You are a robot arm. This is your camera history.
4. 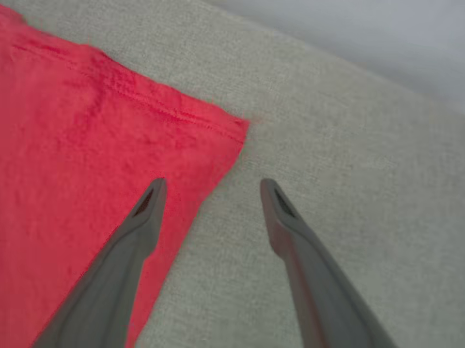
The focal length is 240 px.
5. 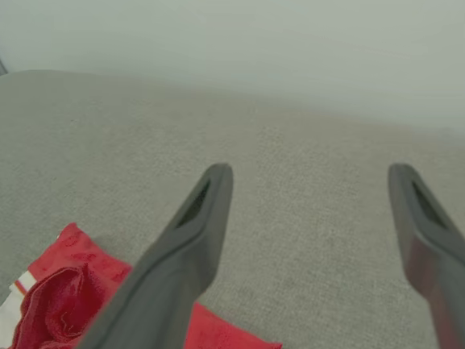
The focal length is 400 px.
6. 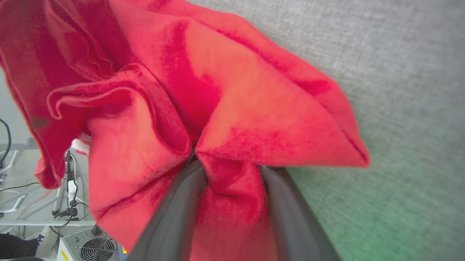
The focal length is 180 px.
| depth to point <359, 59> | 0.067 m |
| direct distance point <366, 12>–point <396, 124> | 0.043 m |
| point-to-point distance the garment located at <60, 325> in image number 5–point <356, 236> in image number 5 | 0.224 m |
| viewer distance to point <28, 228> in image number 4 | 0.146 m |
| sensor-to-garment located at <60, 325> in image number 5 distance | 0.275 m |
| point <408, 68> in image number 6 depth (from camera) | 0.058 m |
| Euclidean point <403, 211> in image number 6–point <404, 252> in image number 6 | 0.016 m |
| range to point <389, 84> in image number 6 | 0.062 m |
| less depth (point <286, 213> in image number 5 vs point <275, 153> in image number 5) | point <286, 213> in image number 5 |
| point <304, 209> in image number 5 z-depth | 0.365 m |
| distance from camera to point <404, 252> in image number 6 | 0.061 m |
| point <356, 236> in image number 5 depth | 0.331 m |
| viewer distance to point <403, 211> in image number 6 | 0.061 m |
